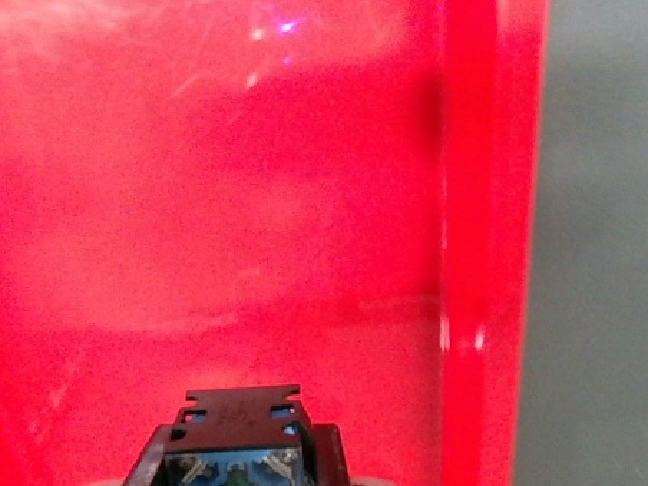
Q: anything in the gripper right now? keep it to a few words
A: A small black and blue part
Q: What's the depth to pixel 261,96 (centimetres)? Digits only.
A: 20.7
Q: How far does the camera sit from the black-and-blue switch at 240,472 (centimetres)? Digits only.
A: 12.8
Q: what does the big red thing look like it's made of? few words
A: Shiny, scuffed plastic
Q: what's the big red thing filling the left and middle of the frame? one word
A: Tray
